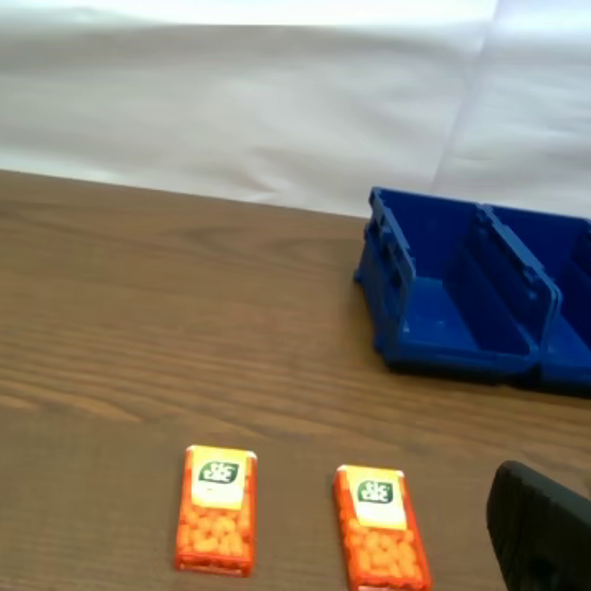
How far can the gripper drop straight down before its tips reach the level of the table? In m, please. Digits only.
0.161

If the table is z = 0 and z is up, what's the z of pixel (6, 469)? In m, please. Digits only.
0.000

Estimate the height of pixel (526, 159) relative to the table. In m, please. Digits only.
0.093

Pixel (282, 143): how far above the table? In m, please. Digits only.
0.075

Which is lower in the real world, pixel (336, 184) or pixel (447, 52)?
pixel (336, 184)

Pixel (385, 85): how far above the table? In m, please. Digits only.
0.146

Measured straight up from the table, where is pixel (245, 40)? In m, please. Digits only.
0.168

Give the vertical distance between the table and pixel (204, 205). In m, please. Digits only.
0.000

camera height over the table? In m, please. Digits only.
0.244

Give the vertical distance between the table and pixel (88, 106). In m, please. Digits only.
0.086

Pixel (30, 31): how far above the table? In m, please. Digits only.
0.150

